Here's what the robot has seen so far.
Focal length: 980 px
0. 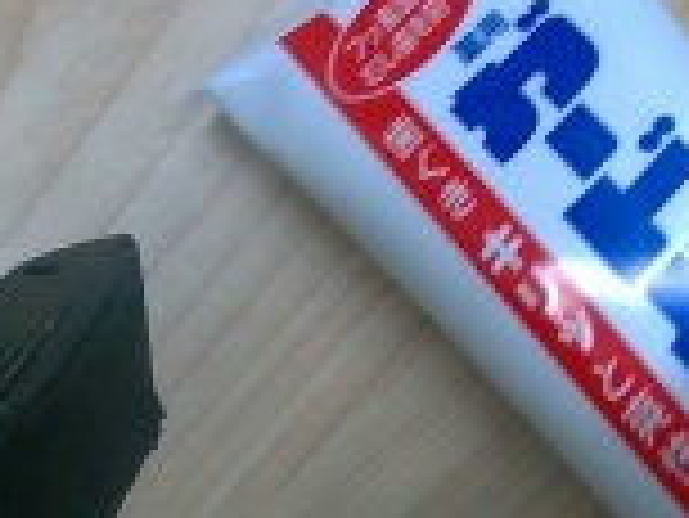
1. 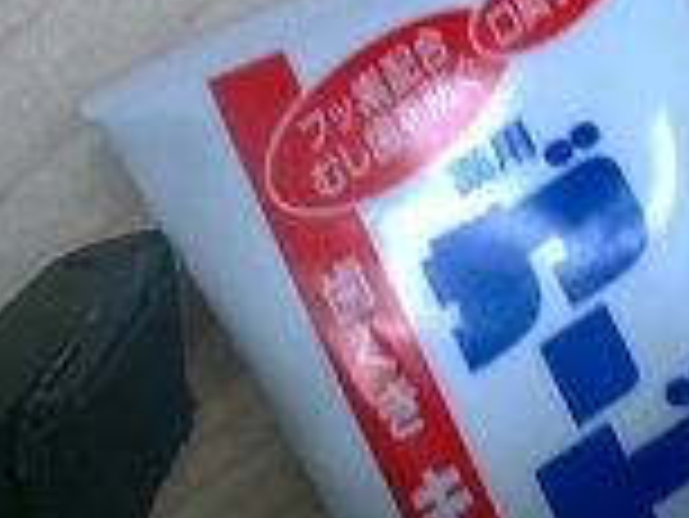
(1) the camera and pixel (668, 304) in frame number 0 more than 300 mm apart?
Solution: No.
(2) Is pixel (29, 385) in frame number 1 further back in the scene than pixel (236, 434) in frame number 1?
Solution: No.
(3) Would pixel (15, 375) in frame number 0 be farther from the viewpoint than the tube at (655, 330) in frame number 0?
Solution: No.
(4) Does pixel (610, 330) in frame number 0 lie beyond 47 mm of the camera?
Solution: Yes.
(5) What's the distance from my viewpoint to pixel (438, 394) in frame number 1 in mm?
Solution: Pixel (438, 394) in frame number 1 sits about 84 mm away.
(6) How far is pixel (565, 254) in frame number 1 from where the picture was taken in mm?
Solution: Estimated at 85 mm.
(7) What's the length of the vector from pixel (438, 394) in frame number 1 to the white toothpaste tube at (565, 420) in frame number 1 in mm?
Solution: I get 11 mm.
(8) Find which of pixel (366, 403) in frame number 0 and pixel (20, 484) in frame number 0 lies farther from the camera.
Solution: That would be pixel (366, 403) in frame number 0.
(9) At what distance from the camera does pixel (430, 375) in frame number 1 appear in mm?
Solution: Maybe 84 mm.
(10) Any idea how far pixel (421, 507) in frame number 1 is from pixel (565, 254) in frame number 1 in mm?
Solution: Somewhere around 25 mm.
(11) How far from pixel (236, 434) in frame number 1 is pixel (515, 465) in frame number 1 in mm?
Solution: Around 35 mm, point to point.
